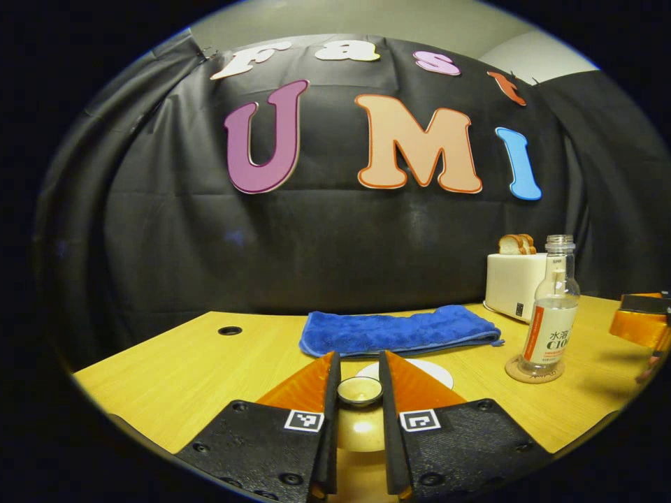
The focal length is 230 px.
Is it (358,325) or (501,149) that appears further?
(501,149)

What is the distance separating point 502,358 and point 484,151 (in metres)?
0.58

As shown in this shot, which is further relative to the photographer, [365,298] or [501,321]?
[365,298]

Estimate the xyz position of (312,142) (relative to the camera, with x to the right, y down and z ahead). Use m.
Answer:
(-0.062, -0.296, 0.475)

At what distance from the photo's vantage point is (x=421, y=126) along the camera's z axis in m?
0.45

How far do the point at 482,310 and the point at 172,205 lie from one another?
0.88m

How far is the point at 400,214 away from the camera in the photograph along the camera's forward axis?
1.606ft

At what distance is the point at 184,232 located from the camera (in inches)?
20.06

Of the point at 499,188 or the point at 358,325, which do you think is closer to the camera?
the point at 358,325

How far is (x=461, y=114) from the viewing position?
0.45m

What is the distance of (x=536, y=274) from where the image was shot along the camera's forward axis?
0.29m

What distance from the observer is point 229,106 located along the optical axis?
0.48 meters

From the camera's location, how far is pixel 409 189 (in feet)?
1.56

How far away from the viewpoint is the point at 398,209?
48.7cm

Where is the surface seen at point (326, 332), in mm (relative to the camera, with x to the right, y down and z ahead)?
(-17, 144, 332)

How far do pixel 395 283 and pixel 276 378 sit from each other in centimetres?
37.4

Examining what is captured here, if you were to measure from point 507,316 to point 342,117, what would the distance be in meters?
0.68

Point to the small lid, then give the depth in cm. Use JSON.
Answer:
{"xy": [359, 392], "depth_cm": 9.3}
